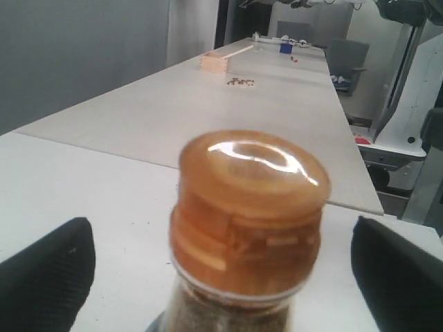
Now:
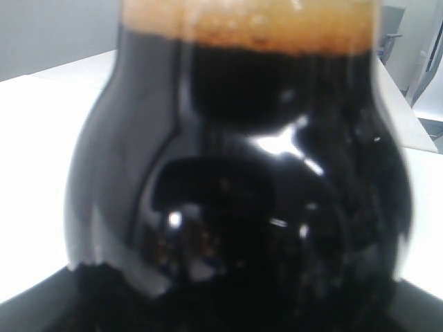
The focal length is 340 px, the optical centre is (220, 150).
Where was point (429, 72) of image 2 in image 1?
[390, 108]
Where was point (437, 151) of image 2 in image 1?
[382, 213]
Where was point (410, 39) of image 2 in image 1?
[374, 73]
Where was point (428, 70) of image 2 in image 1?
[389, 106]
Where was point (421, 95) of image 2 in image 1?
[383, 129]
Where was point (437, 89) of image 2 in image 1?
[397, 124]
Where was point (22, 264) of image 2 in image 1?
out of view
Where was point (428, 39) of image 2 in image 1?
[389, 76]
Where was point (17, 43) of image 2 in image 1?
out of view
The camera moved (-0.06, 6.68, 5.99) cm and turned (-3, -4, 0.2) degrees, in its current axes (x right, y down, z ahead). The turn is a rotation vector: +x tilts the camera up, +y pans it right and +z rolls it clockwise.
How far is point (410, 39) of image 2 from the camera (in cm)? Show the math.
In image 1: (374, 73)
Lens distortion: small
With the camera's turn undone = (374, 73) rotated by (3, 4, -0.2) degrees = (406, 50)
Shift in y = 50 - 39 = 11 px
Pixels from centre = 50 - 150 = -100 px
Depth = (focal length × move down - pixels from centre × move ahead) / shift = (340 × 6.68 - (-100) × 5.99) / 11 = (2271.2 - (-599)) / 11 = 2870.2 / 11 = 260.9 cm
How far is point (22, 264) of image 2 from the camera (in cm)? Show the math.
In image 1: out of view, so can't triangulate
Estimated depth ≈ 23.7 cm
